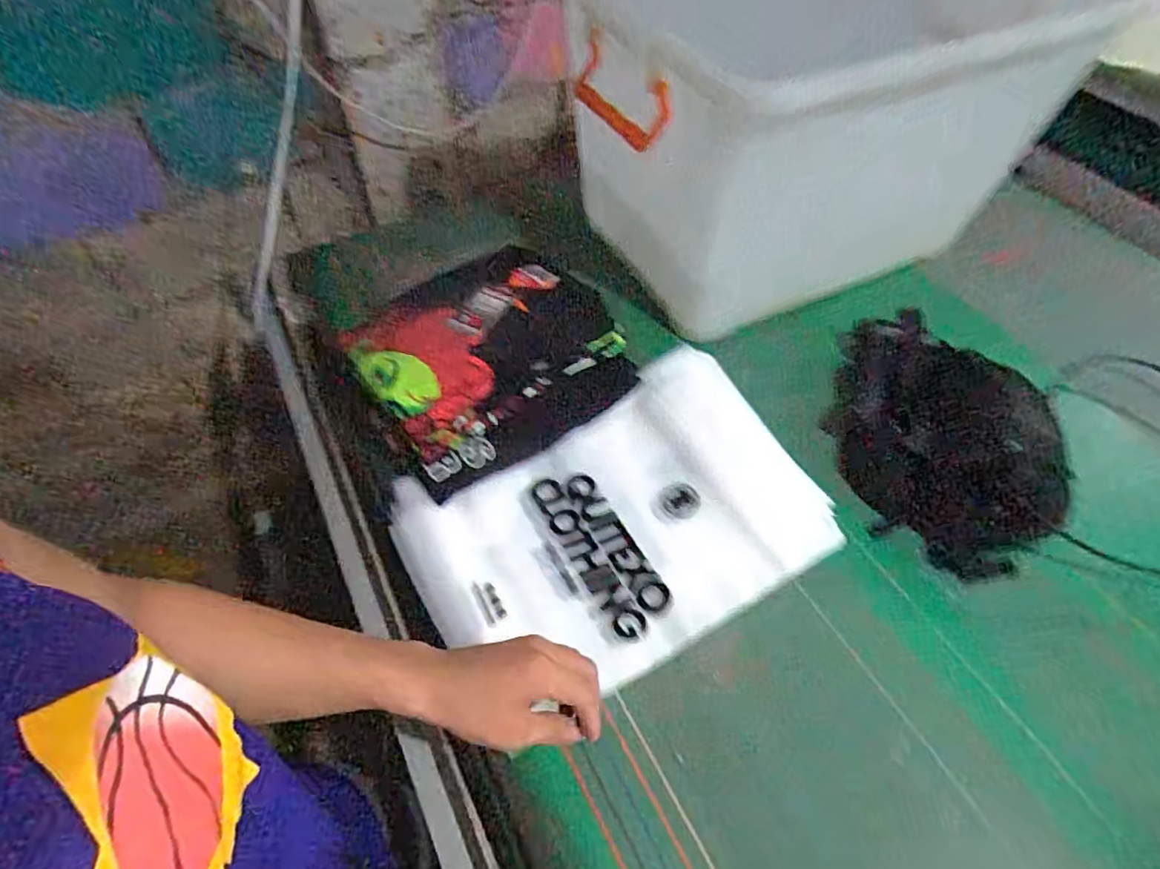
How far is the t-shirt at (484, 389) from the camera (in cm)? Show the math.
Endpoints: (359, 429), (606, 304)
True size ≈ 32.8 cm
Apparent size = √((606 − 359)² + (429 − 304)²) = 277 px
Focal length ≈ 590 px
Distance = focal length × true size ÷ apparent size = 590 × 32.8 ÷ 277 = 69.9 cm
